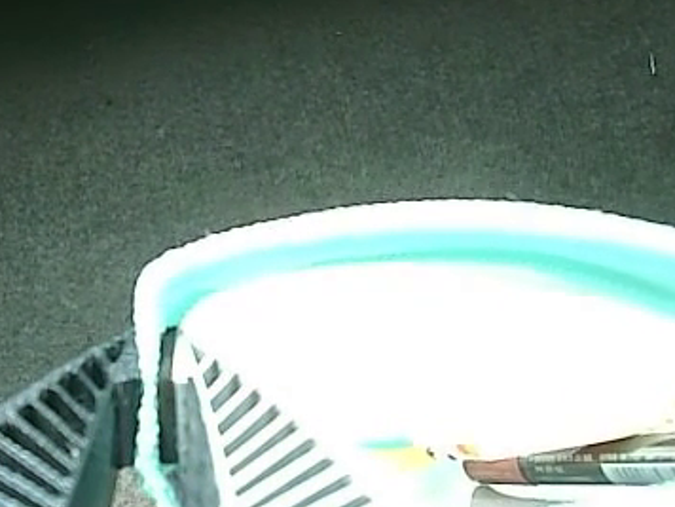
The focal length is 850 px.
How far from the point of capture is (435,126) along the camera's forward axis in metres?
0.26

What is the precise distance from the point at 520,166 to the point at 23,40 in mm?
156

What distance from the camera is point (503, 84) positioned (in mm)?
260

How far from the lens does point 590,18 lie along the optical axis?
261 millimetres

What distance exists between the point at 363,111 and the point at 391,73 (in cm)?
1.4

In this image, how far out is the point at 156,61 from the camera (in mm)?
258

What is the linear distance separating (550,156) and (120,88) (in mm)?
130

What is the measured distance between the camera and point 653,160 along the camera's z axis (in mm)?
260

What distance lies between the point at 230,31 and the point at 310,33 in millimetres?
24

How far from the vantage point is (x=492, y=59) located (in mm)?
260

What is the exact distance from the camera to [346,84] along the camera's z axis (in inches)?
10.21

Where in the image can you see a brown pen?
(649, 454)

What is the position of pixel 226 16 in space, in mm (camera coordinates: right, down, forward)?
(-34, -72, 259)

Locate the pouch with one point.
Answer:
[480,344]

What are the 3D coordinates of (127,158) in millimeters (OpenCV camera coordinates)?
(-64, -29, 258)

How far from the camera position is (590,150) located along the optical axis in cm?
26.0
